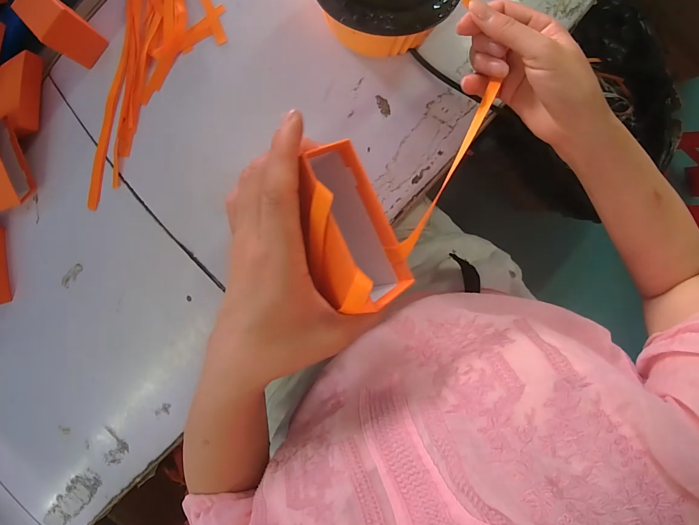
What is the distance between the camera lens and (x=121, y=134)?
0.294 m

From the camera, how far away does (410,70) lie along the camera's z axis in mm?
290

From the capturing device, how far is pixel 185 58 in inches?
11.35

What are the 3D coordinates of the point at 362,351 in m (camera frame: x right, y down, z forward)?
(0.011, 0.080, 0.331)

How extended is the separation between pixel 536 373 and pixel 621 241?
142mm

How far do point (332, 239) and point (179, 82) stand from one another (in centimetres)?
23.2

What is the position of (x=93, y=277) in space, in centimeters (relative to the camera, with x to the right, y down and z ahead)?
(-25.7, 2.3, 31.4)

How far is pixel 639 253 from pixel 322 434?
29.4cm

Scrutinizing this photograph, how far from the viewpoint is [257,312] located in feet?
0.659

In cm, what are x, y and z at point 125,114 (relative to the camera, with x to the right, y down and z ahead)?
(-21.7, -13.4, 29.0)

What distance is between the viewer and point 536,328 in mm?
257

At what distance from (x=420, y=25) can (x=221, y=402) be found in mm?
292

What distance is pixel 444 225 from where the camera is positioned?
59.2cm

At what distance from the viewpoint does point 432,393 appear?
0.241m

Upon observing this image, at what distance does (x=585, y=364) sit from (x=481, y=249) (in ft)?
0.837

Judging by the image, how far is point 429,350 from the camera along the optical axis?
297 mm

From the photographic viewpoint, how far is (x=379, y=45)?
0.284 metres

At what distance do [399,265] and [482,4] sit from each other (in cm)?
19.0
